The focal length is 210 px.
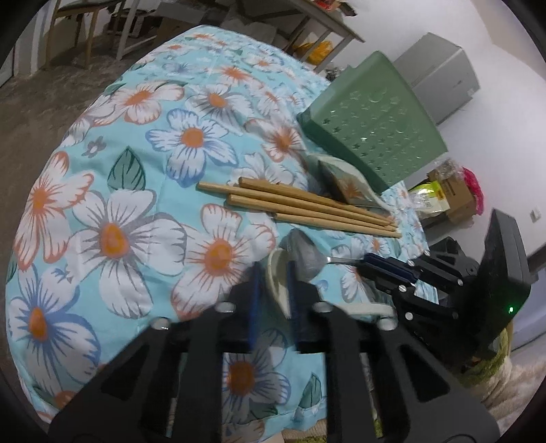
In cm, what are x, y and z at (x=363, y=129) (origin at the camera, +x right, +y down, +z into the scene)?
(11.1, -10.8, 22.6)

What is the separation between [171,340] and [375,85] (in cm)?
26.5

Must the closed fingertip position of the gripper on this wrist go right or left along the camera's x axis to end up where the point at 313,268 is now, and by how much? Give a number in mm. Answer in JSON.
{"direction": "right", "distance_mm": 27}

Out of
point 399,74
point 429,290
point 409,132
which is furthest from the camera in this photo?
point 429,290

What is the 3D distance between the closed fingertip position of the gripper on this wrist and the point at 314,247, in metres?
0.043

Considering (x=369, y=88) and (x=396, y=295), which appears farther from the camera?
(x=369, y=88)

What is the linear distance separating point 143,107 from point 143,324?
0.142 metres

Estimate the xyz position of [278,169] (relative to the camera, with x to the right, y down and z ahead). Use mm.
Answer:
(3, -39, 171)

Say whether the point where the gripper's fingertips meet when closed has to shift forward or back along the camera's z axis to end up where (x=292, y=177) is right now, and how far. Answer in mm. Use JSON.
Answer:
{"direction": "forward", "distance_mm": 48}

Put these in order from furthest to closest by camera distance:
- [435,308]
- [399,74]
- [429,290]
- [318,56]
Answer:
[318,56] → [429,290] → [399,74] → [435,308]

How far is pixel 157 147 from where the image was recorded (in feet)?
0.367

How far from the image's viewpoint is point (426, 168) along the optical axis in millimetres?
1784

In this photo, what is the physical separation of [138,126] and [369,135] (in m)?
0.247

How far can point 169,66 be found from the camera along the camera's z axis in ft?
0.542

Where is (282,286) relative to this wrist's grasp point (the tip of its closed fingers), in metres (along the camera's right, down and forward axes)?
(0.005, 0.006, -0.013)

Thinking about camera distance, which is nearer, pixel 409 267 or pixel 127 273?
pixel 127 273

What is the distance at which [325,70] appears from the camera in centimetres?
160.5

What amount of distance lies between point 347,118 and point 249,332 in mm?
237

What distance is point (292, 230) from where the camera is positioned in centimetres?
14.9

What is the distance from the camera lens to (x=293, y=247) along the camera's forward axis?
0.454 ft

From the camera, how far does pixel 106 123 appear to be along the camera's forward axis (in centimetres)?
10.0

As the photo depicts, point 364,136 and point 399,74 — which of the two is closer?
point 399,74

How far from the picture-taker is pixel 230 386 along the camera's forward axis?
0.273 ft

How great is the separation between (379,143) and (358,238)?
0.439 ft

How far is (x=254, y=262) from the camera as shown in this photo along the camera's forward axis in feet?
0.405

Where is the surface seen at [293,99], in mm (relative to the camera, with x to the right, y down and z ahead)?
(27, -165, 261)

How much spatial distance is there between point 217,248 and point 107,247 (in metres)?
0.062
